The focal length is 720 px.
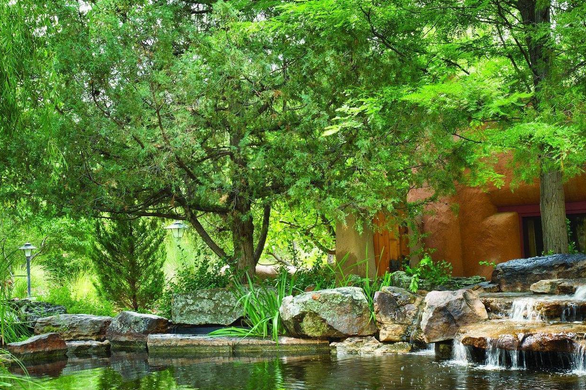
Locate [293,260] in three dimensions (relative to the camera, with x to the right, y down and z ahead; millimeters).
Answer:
(3, 1437, 15983)

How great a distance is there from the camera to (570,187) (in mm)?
14507

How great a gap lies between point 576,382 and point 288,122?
5678 mm

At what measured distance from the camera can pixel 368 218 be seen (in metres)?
10.7

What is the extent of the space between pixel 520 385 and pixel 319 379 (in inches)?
75.0

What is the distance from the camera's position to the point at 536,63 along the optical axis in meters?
11.2

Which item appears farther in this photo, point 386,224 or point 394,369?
point 386,224

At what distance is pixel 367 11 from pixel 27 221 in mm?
6667

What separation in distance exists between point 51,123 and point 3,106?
24.4 inches

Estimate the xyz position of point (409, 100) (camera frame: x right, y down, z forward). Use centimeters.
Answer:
(162, -131, 1015)

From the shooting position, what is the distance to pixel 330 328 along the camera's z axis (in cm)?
1043

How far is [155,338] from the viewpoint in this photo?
11.1 meters

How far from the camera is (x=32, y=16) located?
694cm

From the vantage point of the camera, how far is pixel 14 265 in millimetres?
21416

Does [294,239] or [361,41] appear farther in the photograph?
[294,239]

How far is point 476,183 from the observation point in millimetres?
11964

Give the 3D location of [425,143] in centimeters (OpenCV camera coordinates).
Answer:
(203, -80, 1121)

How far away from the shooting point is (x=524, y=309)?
30.6 ft

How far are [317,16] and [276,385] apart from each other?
5.55m

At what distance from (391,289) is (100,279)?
22.1 feet

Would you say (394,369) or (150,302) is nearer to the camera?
(394,369)

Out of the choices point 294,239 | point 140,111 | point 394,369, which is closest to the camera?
point 394,369

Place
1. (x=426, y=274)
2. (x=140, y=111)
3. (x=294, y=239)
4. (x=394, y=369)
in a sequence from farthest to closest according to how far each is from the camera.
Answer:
(x=294, y=239) > (x=426, y=274) > (x=140, y=111) > (x=394, y=369)
